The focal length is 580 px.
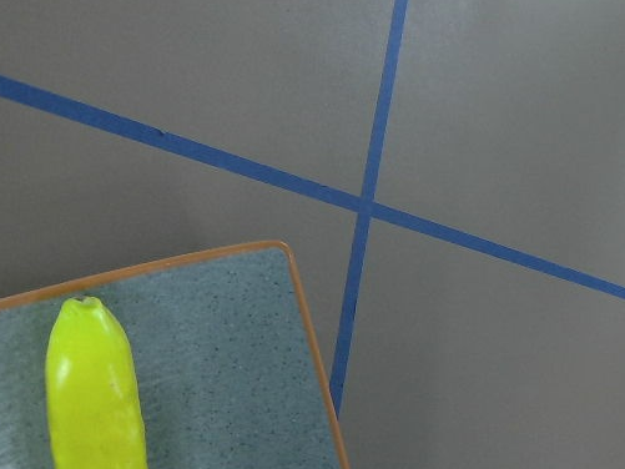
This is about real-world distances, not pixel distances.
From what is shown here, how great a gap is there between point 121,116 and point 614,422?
445 mm

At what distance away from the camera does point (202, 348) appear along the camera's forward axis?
0.895ft

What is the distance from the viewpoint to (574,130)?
0.480m

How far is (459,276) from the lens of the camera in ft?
1.333

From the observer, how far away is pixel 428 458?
380mm

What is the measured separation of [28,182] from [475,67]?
0.315 m

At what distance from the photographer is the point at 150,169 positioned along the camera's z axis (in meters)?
0.310

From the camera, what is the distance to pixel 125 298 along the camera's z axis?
0.815ft

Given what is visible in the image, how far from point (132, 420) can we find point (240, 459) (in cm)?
7.0

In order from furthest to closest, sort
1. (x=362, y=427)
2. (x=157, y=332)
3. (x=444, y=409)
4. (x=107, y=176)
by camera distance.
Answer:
1. (x=444, y=409)
2. (x=362, y=427)
3. (x=107, y=176)
4. (x=157, y=332)

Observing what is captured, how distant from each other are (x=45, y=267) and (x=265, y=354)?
0.113 meters

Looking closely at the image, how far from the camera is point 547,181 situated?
0.458 metres

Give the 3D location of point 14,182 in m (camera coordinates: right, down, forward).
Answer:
(-0.141, -0.025, 0.280)

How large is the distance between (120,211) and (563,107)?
36.7cm

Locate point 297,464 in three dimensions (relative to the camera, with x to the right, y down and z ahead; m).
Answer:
(-0.007, 0.113, 0.286)

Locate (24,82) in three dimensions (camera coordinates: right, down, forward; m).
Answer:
(-0.139, -0.073, 0.285)

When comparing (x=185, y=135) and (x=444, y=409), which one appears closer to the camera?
(x=185, y=135)

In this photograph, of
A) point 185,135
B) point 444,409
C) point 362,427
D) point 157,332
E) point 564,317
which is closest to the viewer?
point 157,332

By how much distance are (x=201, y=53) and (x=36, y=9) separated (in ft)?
0.274

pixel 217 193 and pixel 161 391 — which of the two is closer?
pixel 161 391

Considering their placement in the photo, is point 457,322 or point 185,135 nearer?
point 185,135

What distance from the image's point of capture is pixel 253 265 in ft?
0.882

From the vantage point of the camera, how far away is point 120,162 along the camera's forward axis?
30.3 centimetres
